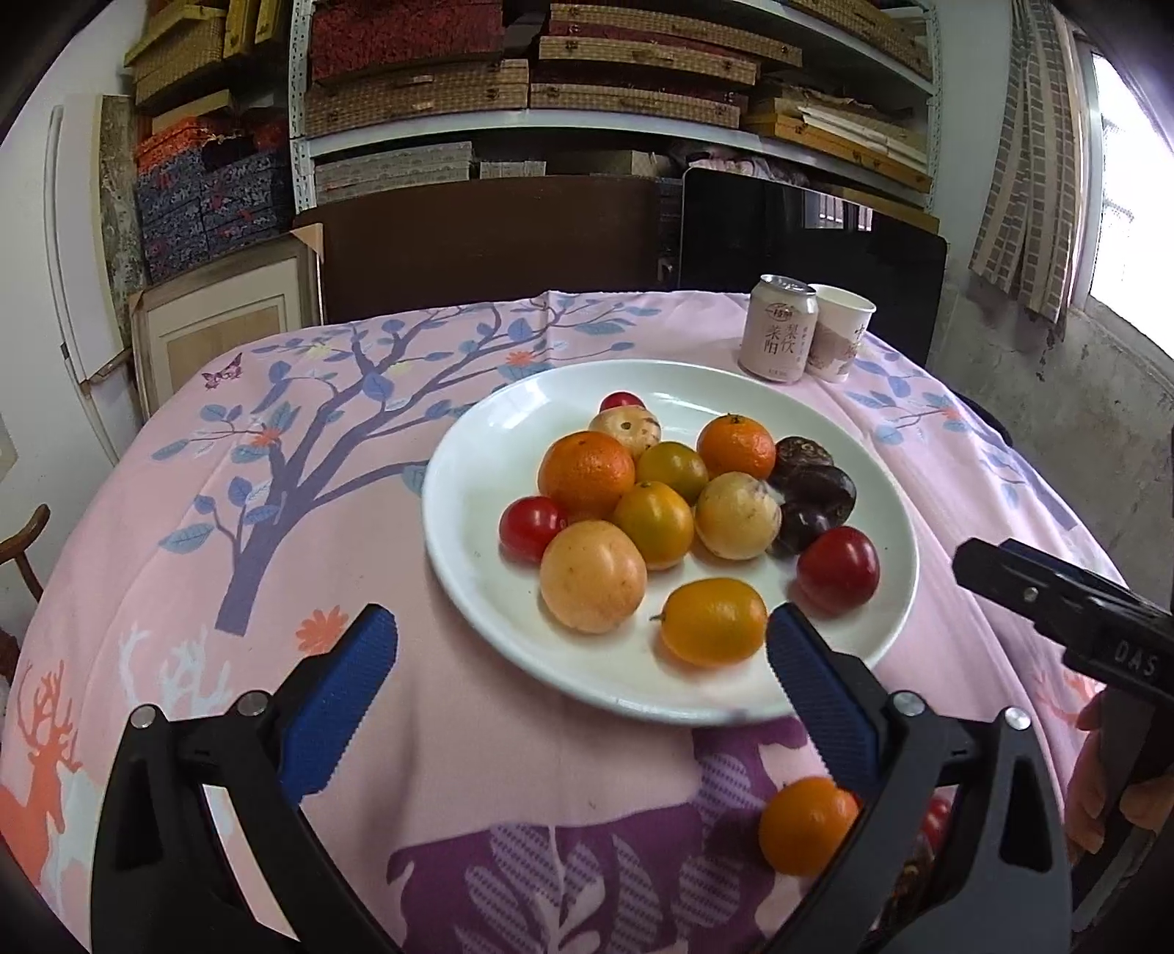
To put the small orange fruit seen at (807, 825) on the opposite side of the pale yellow passion fruit seen at (593, 577) in the camera's view, should it be moved right or left? left
Listing the pale yellow passion fruit seen at (593, 577) and the small orange fruit seen at (807, 825) by position from left to right, someone accidentally reversed the order. Which ended up first, the pale yellow passion fruit seen at (593, 577) or the small orange fruit seen at (807, 825)? the small orange fruit
Suppose a radar at the camera lens pinged once. Would the echo off the small orange fruit seen at (807, 825) arrive before the echo off the yellow-orange oval fruit seen at (714, 621)? yes
Stretching a string straight from the camera to each, which of the small orange fruit seen at (807, 825) or the yellow-orange oval fruit seen at (714, 621) needs less string? the small orange fruit
